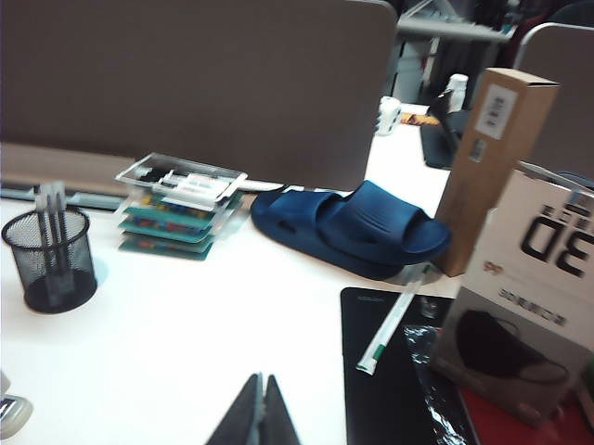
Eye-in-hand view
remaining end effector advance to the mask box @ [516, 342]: 22.4 cm
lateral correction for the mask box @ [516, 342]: right
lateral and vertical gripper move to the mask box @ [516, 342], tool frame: 20.7 cm to the right, then 22.6 cm down
